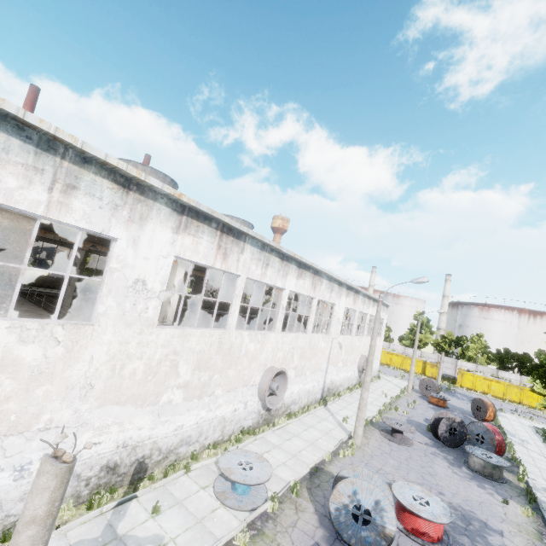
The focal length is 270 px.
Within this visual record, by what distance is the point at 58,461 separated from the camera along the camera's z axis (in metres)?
3.47

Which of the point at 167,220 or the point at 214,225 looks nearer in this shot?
the point at 167,220

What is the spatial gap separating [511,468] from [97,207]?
2618cm

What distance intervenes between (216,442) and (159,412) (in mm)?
4132

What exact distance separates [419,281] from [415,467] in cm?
1012

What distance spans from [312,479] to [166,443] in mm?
6400

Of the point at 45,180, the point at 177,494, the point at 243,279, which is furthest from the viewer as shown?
the point at 243,279

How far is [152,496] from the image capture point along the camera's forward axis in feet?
29.7

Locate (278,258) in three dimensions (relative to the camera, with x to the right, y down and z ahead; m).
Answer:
(0.31, -0.83, 15.16)

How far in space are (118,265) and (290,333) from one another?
11.6m

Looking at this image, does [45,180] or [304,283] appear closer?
[45,180]

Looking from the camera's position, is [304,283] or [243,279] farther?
[304,283]

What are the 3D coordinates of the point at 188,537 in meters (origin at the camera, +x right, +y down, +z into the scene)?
(-2.43, 7.65, 7.88)

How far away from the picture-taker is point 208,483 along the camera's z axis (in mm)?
10250

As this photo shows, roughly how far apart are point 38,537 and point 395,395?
1243 inches

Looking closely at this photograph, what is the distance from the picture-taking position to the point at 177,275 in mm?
13383

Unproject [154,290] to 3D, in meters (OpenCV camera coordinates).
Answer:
(-4.06, 0.60, 9.38)

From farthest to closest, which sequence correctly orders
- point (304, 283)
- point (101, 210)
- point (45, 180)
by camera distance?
point (304, 283), point (101, 210), point (45, 180)

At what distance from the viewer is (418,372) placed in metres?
46.5

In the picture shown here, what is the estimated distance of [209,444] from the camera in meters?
12.1

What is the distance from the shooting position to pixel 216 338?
12.0 metres

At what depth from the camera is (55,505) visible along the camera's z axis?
3.40 m

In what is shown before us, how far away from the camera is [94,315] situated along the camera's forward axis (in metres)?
8.07
